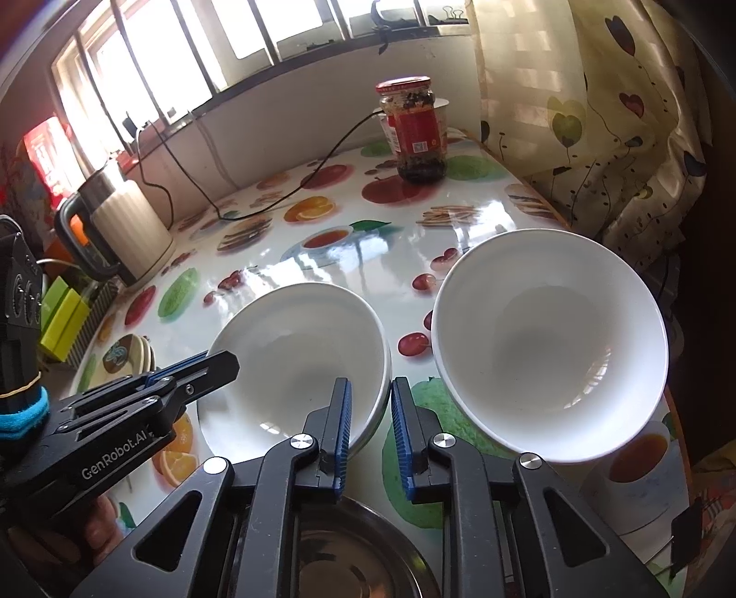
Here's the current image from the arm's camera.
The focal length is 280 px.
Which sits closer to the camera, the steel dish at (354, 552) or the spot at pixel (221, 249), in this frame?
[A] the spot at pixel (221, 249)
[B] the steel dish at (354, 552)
B
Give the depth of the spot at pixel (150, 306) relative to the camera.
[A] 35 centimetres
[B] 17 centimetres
A
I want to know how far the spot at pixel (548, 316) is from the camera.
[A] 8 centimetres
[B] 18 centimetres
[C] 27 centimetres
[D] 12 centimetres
D
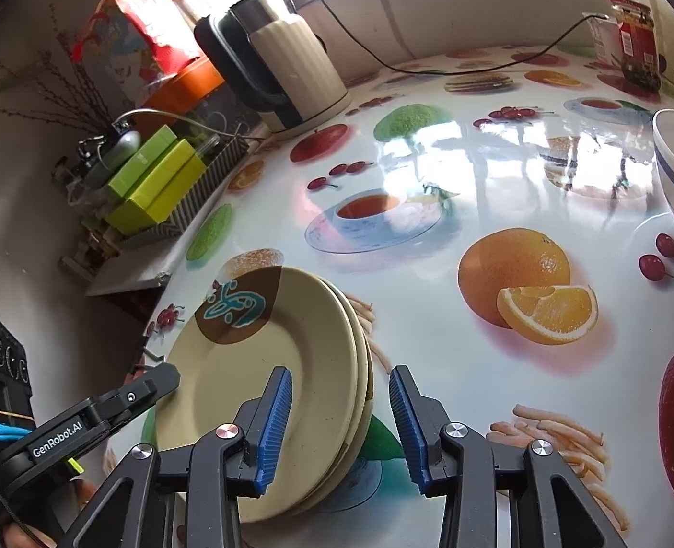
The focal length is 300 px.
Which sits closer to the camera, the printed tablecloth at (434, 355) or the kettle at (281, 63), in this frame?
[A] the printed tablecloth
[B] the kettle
A
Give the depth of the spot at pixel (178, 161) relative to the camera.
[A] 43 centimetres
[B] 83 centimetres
A
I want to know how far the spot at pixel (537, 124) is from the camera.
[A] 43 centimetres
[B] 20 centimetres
B
